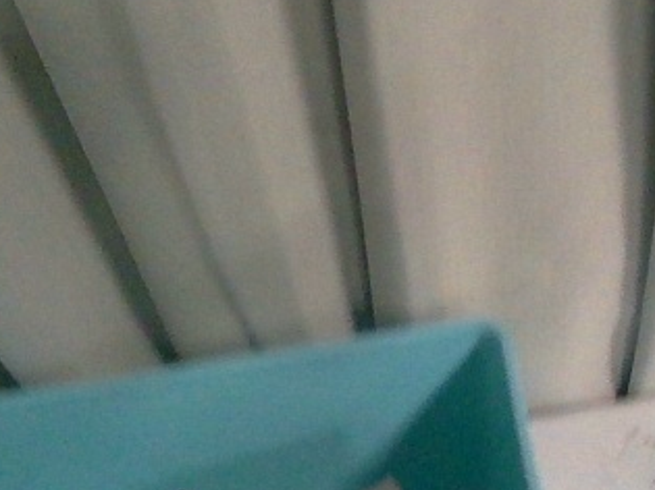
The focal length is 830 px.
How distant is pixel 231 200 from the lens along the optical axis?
293 mm

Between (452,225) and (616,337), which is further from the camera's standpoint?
(616,337)

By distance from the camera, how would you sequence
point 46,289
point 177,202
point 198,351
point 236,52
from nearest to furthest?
point 236,52, point 177,202, point 46,289, point 198,351

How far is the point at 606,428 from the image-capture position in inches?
15.17

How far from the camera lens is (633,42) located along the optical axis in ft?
0.892

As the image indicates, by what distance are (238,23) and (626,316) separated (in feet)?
0.708

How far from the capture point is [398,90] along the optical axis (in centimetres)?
26.5

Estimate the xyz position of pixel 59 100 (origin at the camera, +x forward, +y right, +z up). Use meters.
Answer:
(0.285, -0.086, 0.046)

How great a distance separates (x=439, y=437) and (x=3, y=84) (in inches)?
8.23

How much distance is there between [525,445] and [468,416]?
0.242 ft

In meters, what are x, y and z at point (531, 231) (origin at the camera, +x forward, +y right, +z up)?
(0.316, 0.079, 0.005)

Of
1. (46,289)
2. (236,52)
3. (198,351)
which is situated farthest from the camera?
(198,351)

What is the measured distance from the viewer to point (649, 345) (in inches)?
14.34

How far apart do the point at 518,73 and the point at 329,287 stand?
0.368ft

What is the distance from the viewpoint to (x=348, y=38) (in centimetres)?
25.9

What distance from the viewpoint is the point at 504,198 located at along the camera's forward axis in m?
0.303

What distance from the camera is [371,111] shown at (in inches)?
10.69

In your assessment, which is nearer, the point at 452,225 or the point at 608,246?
the point at 452,225

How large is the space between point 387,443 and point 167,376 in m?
0.095

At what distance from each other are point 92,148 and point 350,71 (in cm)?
8.7

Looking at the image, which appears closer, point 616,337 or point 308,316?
point 308,316

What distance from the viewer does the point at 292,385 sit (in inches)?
12.95

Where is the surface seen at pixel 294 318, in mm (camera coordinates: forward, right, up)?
(335, -13, -30)
